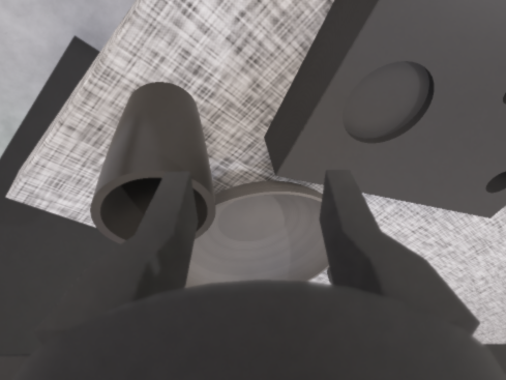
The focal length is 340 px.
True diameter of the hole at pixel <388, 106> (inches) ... 1.9
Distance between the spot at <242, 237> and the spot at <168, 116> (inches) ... 6.2
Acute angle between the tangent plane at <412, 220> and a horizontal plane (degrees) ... 0
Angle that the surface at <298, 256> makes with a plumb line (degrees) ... 50
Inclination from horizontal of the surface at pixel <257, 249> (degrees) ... 24
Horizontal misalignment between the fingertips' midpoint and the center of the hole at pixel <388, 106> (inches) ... 3.2
